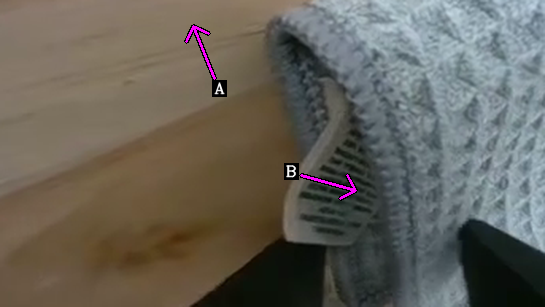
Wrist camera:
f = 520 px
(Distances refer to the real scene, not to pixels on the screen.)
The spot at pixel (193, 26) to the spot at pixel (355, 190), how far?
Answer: 1.4 inches.
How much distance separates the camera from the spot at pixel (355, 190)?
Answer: 3.3 inches.
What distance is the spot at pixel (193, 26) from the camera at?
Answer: 3.1 inches.
